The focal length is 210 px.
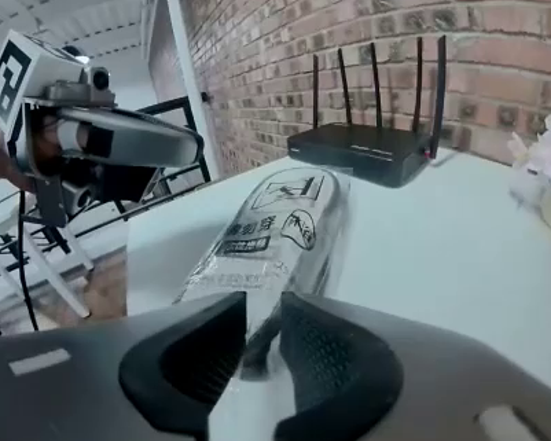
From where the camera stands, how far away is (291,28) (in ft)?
1.70

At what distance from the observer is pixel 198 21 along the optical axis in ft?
3.15

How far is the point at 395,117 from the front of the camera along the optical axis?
440 mm

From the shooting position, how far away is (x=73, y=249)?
1180mm

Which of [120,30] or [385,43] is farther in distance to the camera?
[120,30]

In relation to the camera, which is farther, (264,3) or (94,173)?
(264,3)

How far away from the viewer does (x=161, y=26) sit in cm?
168.4

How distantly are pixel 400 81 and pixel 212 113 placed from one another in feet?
4.76

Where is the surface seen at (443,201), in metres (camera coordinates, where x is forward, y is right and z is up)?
(0.241, 0.229, 0.019)

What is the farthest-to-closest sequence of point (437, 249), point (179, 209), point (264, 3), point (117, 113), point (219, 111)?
point (219, 111), point (264, 3), point (179, 209), point (437, 249), point (117, 113)

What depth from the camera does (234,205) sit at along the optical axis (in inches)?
12.40

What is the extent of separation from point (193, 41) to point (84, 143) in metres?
1.78

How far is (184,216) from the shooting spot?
12.11 inches

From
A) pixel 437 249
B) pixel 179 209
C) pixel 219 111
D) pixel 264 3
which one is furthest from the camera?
pixel 219 111

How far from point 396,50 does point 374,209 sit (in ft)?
1.33

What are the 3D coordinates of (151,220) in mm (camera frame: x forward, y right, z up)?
(312, -205, -5)

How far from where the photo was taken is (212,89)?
4.187ft

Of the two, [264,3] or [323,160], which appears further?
[264,3]

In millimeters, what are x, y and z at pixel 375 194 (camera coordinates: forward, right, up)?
(280, 144, 34)

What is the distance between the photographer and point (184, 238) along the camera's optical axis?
264 millimetres

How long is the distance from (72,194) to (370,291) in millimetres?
253

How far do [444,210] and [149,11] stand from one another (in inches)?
149.93

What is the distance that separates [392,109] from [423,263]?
1.417 ft
